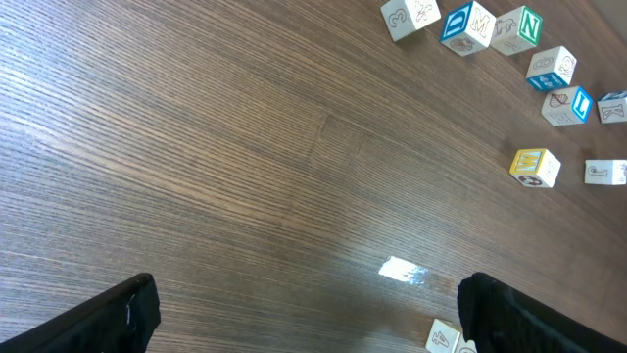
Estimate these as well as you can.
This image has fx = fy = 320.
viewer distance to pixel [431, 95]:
291 millimetres
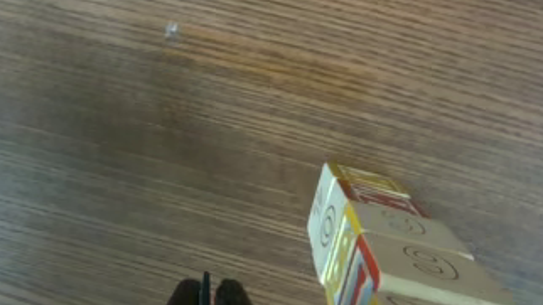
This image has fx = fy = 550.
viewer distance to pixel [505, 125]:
236 millimetres
